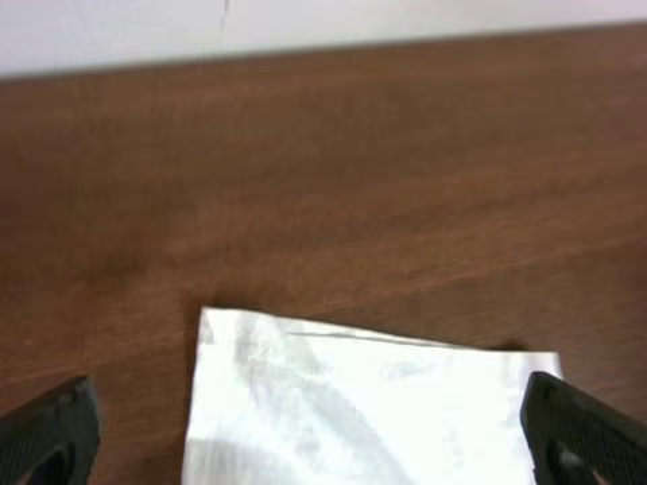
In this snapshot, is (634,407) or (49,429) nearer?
(49,429)

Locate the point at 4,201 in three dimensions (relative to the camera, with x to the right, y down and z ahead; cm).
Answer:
(-15.3, -2.0, 20.5)

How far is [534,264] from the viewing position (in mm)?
244

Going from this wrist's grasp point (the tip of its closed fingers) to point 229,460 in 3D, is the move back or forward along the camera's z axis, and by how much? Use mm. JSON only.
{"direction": "forward", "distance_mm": 93}

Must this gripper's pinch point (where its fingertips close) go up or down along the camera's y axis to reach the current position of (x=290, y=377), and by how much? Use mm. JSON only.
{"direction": "down", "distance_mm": 29}

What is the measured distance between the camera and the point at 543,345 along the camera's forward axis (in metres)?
0.23

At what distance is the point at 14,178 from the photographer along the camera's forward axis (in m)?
0.21

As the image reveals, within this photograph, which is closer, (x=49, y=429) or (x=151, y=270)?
(x=49, y=429)

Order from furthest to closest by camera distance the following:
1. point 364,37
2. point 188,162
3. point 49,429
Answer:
point 364,37 → point 188,162 → point 49,429

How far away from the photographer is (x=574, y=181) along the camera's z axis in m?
0.27

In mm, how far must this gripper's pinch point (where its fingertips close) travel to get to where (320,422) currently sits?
115

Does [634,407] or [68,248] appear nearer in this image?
[68,248]

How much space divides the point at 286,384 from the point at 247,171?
0.11 meters

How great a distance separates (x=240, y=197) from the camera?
0.23 m

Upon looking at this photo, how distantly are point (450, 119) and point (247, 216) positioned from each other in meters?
0.14

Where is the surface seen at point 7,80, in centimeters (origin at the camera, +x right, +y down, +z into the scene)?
(-16.6, -8.5, 22.4)

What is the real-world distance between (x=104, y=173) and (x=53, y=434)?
16.8cm

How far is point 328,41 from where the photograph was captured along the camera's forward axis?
0.26 metres

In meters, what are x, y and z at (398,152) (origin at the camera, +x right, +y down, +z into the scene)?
(0.043, -0.051, 0.251)

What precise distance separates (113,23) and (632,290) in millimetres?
312

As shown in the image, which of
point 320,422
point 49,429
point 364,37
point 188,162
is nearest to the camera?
point 49,429

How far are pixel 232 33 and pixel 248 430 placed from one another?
20.4cm

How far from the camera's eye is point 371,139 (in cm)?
25.0

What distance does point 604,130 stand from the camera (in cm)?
28.2

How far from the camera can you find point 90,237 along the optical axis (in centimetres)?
20.7

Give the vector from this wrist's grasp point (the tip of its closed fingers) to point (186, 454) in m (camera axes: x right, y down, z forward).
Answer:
(-0.056, 0.058, 0.091)
